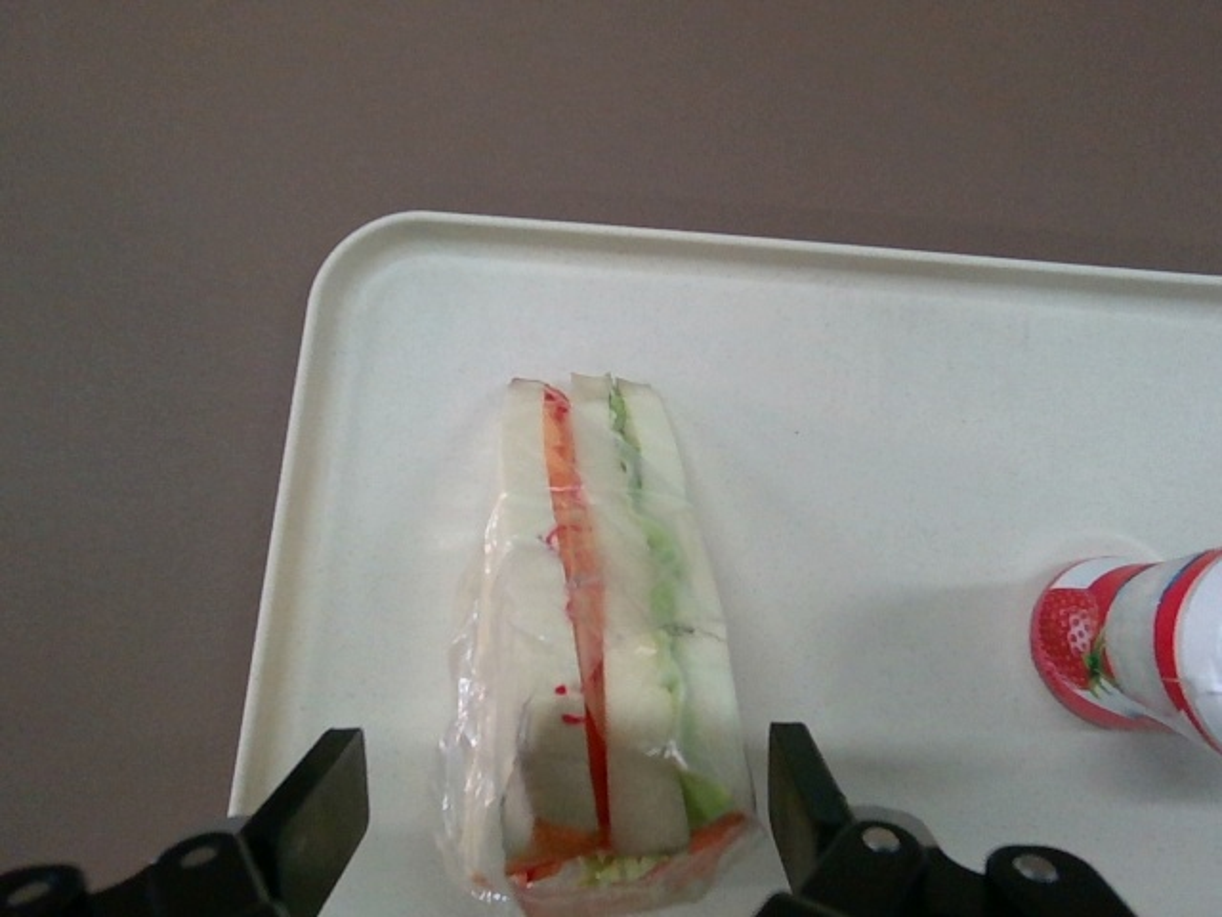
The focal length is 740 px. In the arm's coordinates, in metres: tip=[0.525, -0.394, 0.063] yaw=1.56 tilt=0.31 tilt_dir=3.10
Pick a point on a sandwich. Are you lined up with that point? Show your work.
Sandwich: pixel (596, 650)
Going straight down, the gripper lands at: (561, 706)
Gap right in the picture ≈ 0.009 m
Gap up in the picture ≈ 0.014 m
Picture right, in the arm's axes = (cos(yaw), sin(yaw)) = (cos(1.56), sin(1.56)) = (0.011, 1.000)
Picture up, in the arm's axes = (-sin(yaw), cos(yaw)) = (-1.000, 0.011)
Move = gap right * picture right + gap up * picture up = 0.009 * (0.011, 1.000) + 0.014 * (-1.000, 0.011) = (-0.014, 0.009) m
New position = tip + move = (0.525, -0.394) + (-0.014, 0.009) = (0.511, -0.385) m
Length of the move = sqrt((-0.014)^2 + 0.009^2) = 0.017 m
Lined up (within 0.02 m)? 0.017 < 0.02, so yes
